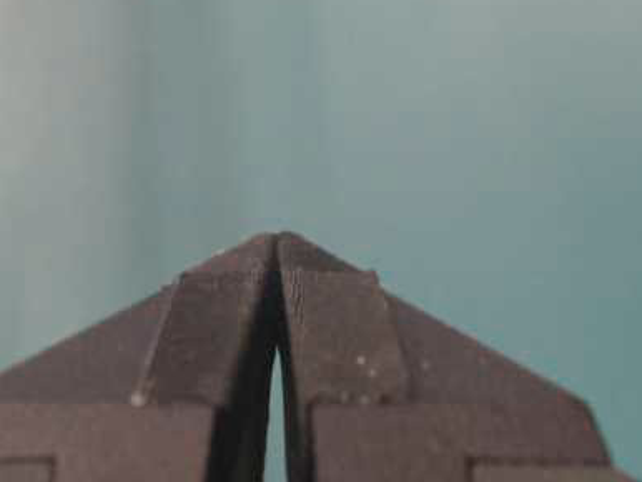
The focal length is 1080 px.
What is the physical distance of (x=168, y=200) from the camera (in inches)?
12.79

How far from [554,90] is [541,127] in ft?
0.04

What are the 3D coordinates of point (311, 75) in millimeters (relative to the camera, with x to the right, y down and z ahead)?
(-3, -51, 332)

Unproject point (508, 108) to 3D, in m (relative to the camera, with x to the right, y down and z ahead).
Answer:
(0.056, -0.040, 0.327)

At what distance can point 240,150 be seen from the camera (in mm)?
327

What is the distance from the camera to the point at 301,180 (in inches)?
12.76

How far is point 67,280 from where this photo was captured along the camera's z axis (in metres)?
0.32

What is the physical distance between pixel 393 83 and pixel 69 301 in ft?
0.39

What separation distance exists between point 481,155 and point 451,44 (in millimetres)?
37

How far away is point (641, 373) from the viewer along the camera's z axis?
30.5 centimetres

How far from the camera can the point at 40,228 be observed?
1.065ft

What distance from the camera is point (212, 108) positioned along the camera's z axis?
0.33 meters

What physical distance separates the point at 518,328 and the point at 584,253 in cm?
3.0

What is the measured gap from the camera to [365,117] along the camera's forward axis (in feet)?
1.08

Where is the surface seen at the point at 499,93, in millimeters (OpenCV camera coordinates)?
(54, -44, 328)

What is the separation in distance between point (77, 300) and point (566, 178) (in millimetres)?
149

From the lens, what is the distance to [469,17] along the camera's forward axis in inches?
13.16

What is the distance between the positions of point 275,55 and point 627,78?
0.349ft
